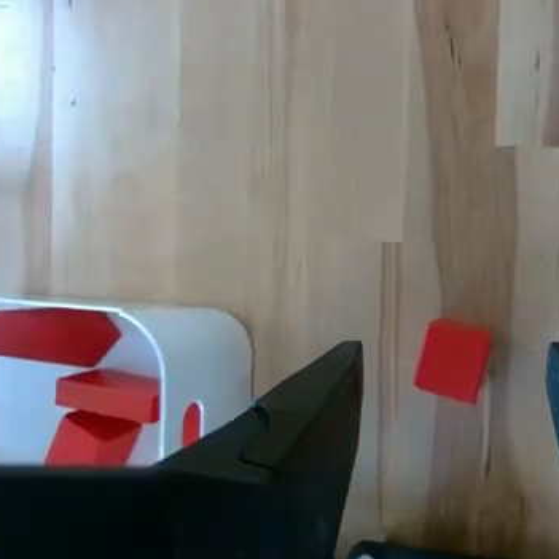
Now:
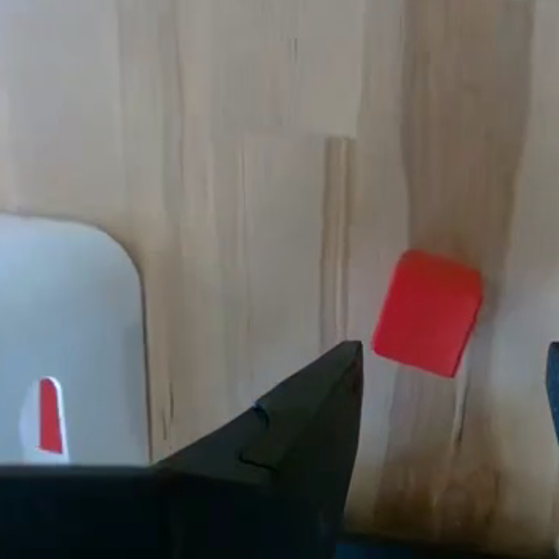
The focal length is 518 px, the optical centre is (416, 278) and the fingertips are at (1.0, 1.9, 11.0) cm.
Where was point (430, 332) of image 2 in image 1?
[455, 369]
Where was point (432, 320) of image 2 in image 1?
[456, 361]
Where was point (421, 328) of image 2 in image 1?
[448, 367]
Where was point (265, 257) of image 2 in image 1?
[339, 326]
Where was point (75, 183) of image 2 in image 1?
[213, 280]
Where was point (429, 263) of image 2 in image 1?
[453, 324]
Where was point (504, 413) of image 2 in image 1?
[522, 446]
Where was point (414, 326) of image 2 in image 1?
[443, 365]
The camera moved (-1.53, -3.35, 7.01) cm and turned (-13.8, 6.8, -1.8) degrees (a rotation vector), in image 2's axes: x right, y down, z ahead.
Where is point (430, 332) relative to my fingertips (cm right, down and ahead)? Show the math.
Match in image 1: (455, 369)
Lens distortion: small
Corrected for the turn = (455, 369) rotated by (13.8, -6.8, 1.8) degrees = (392, 243)
Parallax in y = 243 − 332 = -89 px
Pixels from centre = 243 − 278 = -35 px
Depth = (focal length × move down − pixels from centre × move ahead) ÷ parallax = (518 × (-3.35) − (-35) × 7.01) ÷ (-89) = (-1735.3 − (-245.35)) ÷ (-89) = -1489.95 ÷ (-89) = 16.7 cm
Right of the camera = (x − centre x) × depth ÷ focal length = (430 − 416) × 16.7 ÷ 518 = 0.5 cm
Down from the camera = (y − centre y) × depth ÷ focal length = (332 − 278) × 16.7 ÷ 518 = 1.7 cm
From the fingertips = (right, down, depth) − fingertips = (0.5, 1.7, 16.7) − (1.0, 1.9, 11.0) = (-0.5, -0.2, 5.7) cm
Is that point where the fingertips would close? no
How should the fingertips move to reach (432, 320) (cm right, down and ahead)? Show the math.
Match in image 1: (456, 361)
Lens distortion: small
Corrected for the turn = (456, 361) rotated by (13.8, -6.8, 1.8) degrees = (393, 236)
Parallax in y = 236 − 320 = -84 px
Pixels from centre = 236 − 278 = -42 px
Depth = (focal length × move down − pixels from centre × move ahead) ÷ parallax = (518 × (-3.35) − (-42) × 7.01) ÷ (-84) = (-1735.3 − (-294.42)) ÷ (-84) = -1440.88 ÷ (-84) = 17.2 cm
Right of the camera = (x − centre x) × depth ÷ focal length = (432 − 416) × 17.2 ÷ 518 = 0.5 cm
Down from the camera = (y − centre y) × depth ÷ focal length = (320 − 278) × 17.2 ÷ 518 = 1.4 cm
From the fingertips = (right, down, depth) − fingertips = (0.5, 1.4, 17.2) − (1.0, 1.9, 11.0) = (-0.5, -0.5, 6.2) cm
Is that point where the fingertips would close? no
